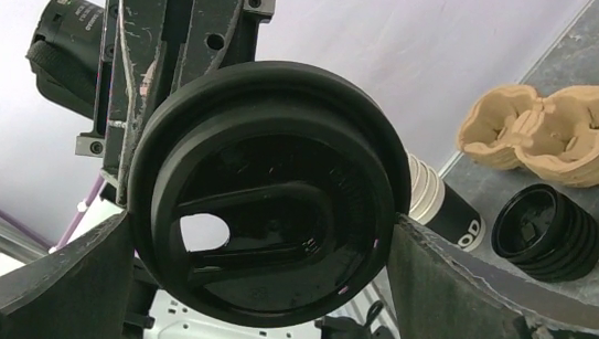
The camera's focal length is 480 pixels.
In this picture, how far from the camera is the spot at (233, 161)? Measure in cm. Answer in a sentence. The z-distance from the camera to the spot at (233, 161) is 13 cm.
How far does the camera sit from the spot at (237, 332)? Measure in cm. Answer in a sentence. The spot at (237, 332) has a depth from the camera of 52 cm.
What distance is the spot at (576, 170) from the camera at? Measure in cm. Answer in a sentence. The depth of the spot at (576, 170) is 50 cm.
Does the camera see the spot at (41, 199) at a greater distance than the spot at (380, 255)? (yes/no) Yes.
Relative to the camera, is the spot at (285, 172) nearer than the spot at (489, 151)? (yes/no) Yes.
dist the spot at (233, 161) to the spot at (576, 170)? Measure in cm. Answer in a sentence. A straight line from the spot at (233, 161) to the spot at (576, 170) would be 47 cm long.
How far does the spot at (237, 332) sit from the spot at (380, 255)? Measure in cm. Answer in a sentence. The segment joining the spot at (380, 255) and the spot at (237, 332) has a length of 42 cm.
